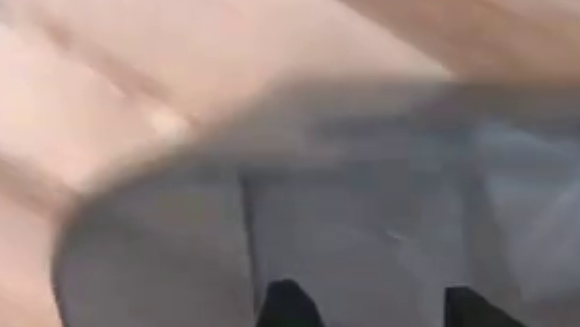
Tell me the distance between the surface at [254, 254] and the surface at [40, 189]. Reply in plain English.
Straight line: 6.8 cm.

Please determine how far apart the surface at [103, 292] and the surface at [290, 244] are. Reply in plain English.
Roughly 6.6 cm in a straight line.

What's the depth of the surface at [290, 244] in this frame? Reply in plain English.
I'd estimate 20.4 cm.

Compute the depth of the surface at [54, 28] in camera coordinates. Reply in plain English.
Maybe 18.9 cm.

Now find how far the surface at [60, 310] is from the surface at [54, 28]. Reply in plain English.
About 9.5 cm.

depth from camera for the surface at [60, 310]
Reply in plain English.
Approximately 22.8 cm.

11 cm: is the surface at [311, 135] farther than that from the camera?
yes

